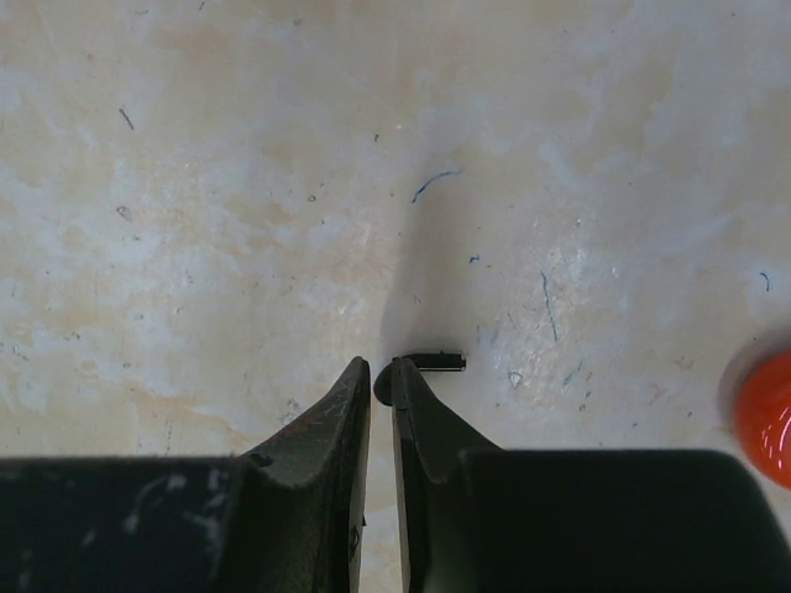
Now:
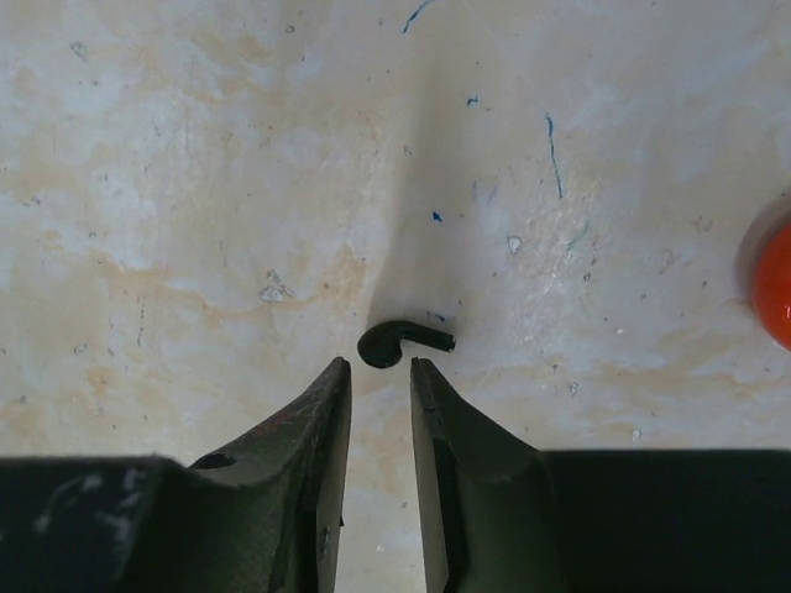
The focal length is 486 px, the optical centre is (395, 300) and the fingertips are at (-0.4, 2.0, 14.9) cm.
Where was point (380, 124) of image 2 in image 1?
[392, 276]
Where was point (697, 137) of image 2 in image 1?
[675, 291]
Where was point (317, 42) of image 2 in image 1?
[335, 209]
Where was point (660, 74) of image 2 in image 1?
[639, 240]
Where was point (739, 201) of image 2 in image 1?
[716, 344]
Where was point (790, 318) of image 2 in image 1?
[766, 447]
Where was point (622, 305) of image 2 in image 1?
[615, 433]
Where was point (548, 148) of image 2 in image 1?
[543, 299]
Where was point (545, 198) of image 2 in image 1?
[542, 340]
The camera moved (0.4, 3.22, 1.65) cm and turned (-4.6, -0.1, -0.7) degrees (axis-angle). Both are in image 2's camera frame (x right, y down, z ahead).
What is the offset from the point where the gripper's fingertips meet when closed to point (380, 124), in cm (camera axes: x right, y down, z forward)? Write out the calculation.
In image 1: (392, 276)
Lens distortion: small
Corrected for the turn = (392, 276) rotated by (4.6, 0.1, 0.7) degrees = (393, 237)
Disparity in y = 237 - 124 = 113 px
Pixels from centre = 237 - 300 = -63 px
Depth = (focal length × move down - pixels from centre × move ahead) / disparity = (486 × 3.22 - (-63) × 1.65) / 113 = (1564.92 - (-103.95)) / 113 = 1668.87 / 113 = 14.8 cm
Right of the camera = (x - centre x) × depth / focal length = (380 - 395) × 14.8 / 486 = -0.5 cm
Down from the camera = (y - centre y) × depth / focal length = (124 - 300) × 14.8 / 486 = -5.4 cm
From the fingertips = (right, down, depth) - fingertips = (-0.5, -5.4, 14.8) - (-0.4, 2.0, 14.9) = (-0.1, -7.4, -0.1) cm
Between the fingers? no
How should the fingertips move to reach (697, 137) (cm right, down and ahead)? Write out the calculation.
In image 1: (675, 291)
Lens distortion: small
Corrected for the turn = (675, 291) rotated by (4.6, 0.1, 0.7) degrees = (678, 255)
Disparity in y = 255 - 137 = 118 px
Pixels from centre = 255 - 300 = -45 px
Depth = (focal length × move down - pixels from centre × move ahead) / disparity = (486 × 3.22 - (-45) × 1.65) / 118 = (1564.92 - (-74.25)) / 118 = 1639.17 / 118 = 13.9 cm
Right of the camera = (x - centre x) × depth / focal length = (697 - 395) × 13.9 / 486 = 8.6 cm
Down from the camera = (y - centre y) × depth / focal length = (137 - 300) × 13.9 / 486 = -4.7 cm
From the fingertips = (right, down, depth) - fingertips = (8.6, -4.7, 13.9) - (-0.4, 2.0, 14.9) = (9.0, -6.7, -1.0) cm
Between the fingers? no
